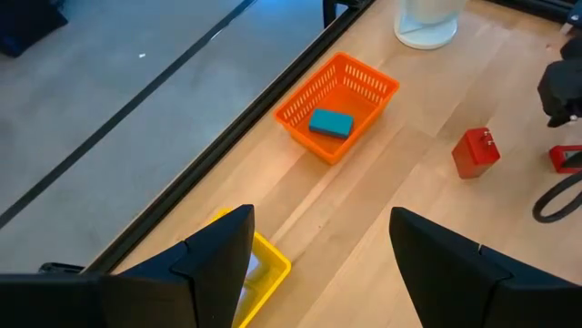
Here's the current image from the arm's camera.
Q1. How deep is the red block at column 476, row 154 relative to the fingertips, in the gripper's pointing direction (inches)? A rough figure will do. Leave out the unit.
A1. 10

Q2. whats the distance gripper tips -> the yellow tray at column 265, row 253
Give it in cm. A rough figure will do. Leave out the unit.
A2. 27

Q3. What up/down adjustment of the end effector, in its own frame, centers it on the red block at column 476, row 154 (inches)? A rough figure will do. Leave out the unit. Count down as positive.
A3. 2

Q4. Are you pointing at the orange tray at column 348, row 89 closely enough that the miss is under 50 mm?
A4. No

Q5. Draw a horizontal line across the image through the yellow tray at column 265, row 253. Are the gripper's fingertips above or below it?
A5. Above

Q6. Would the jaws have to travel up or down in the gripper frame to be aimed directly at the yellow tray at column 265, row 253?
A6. down

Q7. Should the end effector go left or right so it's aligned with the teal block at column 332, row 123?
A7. right

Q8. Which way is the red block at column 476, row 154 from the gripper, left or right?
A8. right

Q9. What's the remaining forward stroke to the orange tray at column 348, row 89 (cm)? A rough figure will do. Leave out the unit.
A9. 40

